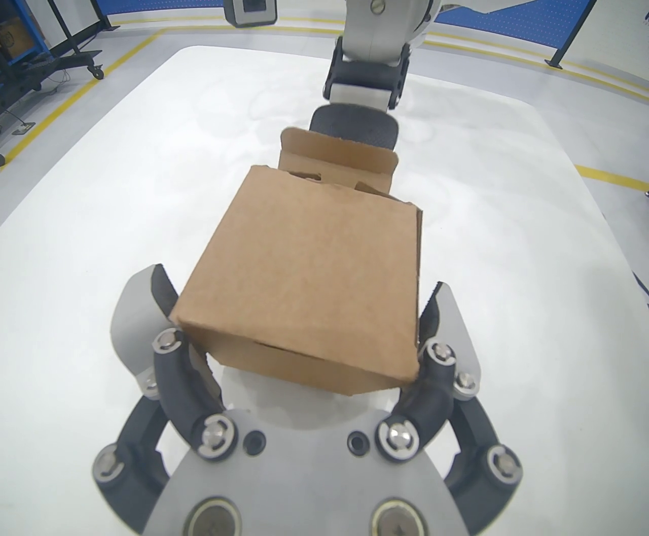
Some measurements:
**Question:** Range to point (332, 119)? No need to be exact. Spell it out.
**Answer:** one hundred fifty-five millimetres

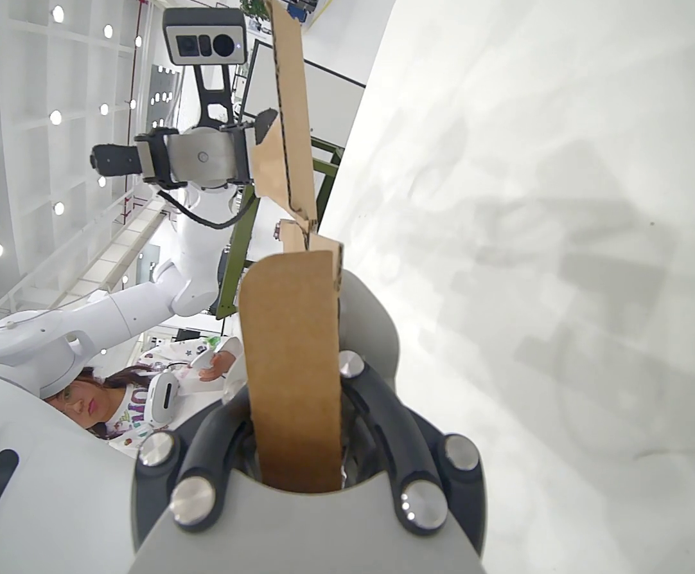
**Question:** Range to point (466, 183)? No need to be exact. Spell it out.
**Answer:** two hundred ninety-eight millimetres

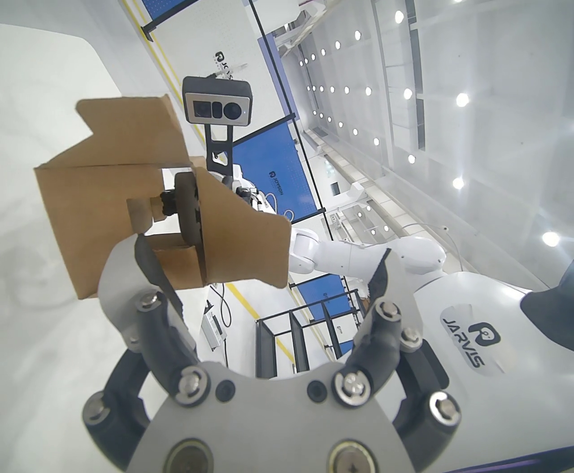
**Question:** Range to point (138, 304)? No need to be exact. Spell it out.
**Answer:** seventy-two millimetres

